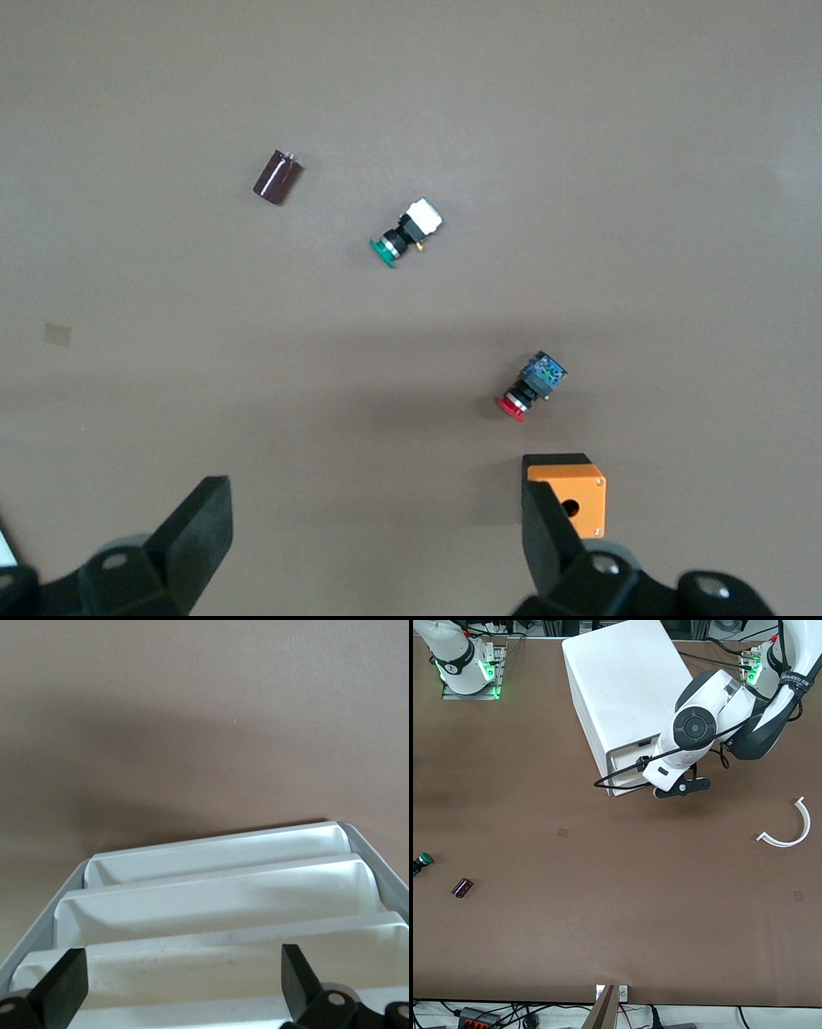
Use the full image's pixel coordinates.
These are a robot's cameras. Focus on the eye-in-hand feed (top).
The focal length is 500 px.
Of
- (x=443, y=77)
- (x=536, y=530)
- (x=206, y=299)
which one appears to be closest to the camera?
(x=536, y=530)

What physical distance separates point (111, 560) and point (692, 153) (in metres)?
0.613

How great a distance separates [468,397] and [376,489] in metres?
0.157

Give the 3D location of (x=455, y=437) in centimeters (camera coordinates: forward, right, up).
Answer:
(58.5, 4.8, -15.0)

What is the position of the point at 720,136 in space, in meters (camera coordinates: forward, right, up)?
(0.537, 0.333, 0.189)

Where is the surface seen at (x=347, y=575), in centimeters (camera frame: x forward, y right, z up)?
(61.0, -8.3, -32.8)

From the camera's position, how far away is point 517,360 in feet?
1.878

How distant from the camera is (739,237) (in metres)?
0.551

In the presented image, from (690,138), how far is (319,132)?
405 mm

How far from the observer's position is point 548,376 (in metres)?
0.544

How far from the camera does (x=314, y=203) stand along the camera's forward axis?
0.552 metres

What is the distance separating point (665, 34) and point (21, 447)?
2.870ft

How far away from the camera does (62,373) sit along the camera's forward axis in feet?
1.905

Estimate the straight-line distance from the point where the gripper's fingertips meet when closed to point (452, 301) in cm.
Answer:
41.0

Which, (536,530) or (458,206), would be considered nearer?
(536,530)

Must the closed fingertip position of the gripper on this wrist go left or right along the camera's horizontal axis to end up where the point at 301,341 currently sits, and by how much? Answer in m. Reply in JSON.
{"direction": "left", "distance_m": 0.119}

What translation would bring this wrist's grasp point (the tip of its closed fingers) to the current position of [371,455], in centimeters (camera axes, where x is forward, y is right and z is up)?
(42.6, -4.1, -11.2)

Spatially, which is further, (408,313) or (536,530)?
(408,313)

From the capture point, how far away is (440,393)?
0.579m

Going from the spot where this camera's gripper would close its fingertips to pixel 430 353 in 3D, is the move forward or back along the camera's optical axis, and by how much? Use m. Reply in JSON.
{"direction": "forward", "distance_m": 0.409}

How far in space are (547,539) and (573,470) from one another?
468 millimetres

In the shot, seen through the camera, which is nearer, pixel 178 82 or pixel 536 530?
pixel 536 530

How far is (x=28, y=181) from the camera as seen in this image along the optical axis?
0.552 meters

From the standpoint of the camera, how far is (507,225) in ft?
1.811

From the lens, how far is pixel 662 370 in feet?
1.875

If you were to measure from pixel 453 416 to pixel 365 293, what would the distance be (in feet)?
0.577

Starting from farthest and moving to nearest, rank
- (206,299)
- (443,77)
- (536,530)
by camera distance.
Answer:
(206,299)
(443,77)
(536,530)
